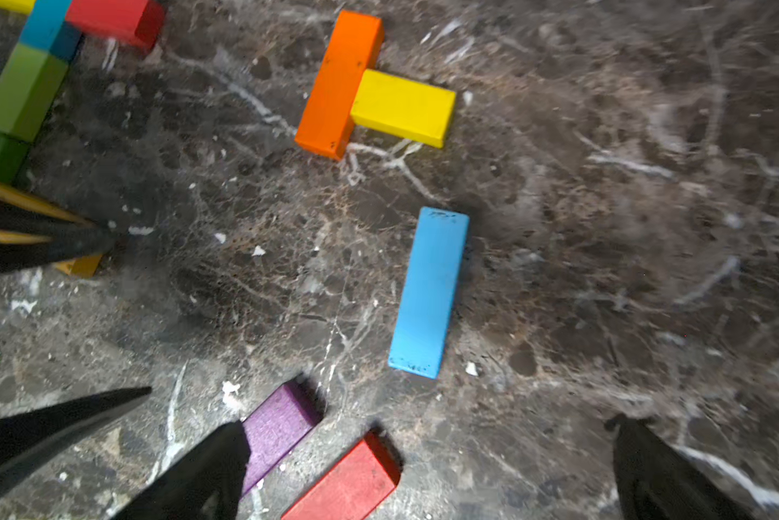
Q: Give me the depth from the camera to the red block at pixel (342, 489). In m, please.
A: 0.194 m.
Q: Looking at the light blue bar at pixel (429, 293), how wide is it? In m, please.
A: 0.029 m.
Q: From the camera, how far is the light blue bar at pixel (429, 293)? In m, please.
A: 0.205 m.
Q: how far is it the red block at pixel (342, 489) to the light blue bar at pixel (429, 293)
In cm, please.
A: 10.7 cm.
